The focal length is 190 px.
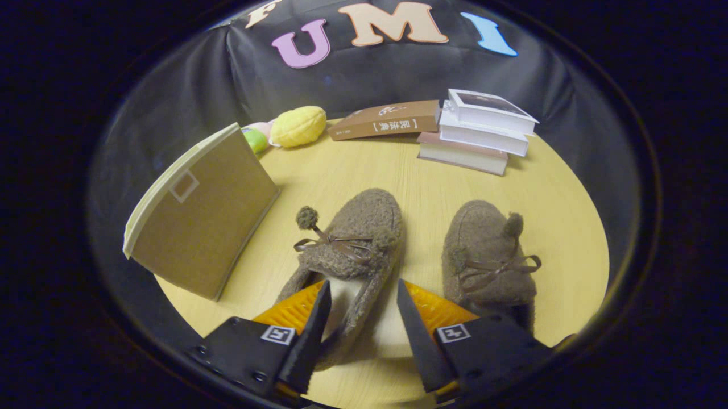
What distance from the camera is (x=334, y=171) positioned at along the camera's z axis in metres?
0.352

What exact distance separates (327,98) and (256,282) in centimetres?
81.6

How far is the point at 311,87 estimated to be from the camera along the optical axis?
0.620m

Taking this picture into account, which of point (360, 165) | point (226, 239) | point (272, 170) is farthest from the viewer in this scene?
point (272, 170)

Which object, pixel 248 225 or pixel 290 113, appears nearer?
pixel 248 225

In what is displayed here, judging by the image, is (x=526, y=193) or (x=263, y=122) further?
(x=263, y=122)

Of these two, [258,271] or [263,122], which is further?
[263,122]

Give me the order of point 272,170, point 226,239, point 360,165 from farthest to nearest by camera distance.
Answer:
point 272,170 → point 360,165 → point 226,239

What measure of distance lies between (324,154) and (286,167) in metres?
0.098

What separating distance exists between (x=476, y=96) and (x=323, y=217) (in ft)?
1.534

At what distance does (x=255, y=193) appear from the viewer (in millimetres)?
289

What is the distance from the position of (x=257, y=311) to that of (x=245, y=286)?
0.166 feet

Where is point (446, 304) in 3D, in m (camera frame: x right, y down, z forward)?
(0.051, 0.069, 0.100)

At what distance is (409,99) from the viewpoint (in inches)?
23.06

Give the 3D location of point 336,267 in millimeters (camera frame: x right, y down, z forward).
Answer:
(-24, 50, 137)

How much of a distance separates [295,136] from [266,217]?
0.258m

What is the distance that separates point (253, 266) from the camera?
0.782 feet

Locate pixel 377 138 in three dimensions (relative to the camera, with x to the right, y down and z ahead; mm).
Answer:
(23, -194, 400)

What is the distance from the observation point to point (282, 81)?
59.7cm

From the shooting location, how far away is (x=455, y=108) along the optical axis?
28.8cm

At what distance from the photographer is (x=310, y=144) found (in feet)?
1.499

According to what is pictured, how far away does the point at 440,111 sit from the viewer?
13.54 inches

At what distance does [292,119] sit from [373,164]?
0.920ft
